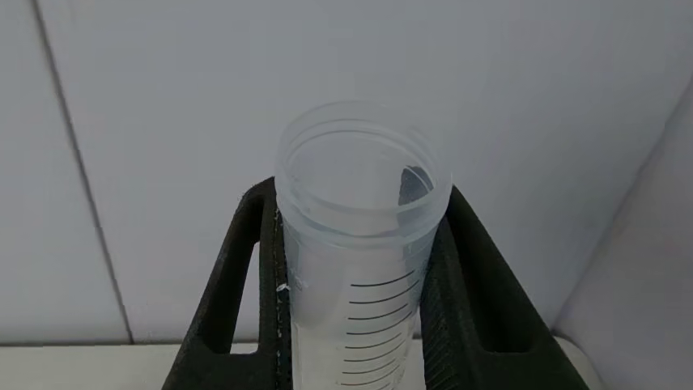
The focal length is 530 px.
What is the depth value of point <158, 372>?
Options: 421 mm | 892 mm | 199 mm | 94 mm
421 mm
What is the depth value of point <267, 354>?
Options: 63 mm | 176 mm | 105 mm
105 mm
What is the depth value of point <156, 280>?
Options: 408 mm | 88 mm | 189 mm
408 mm
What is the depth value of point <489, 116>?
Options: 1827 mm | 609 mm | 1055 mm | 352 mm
352 mm
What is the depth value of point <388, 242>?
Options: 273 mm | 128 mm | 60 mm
128 mm
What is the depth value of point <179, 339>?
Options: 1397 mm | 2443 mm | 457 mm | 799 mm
457 mm
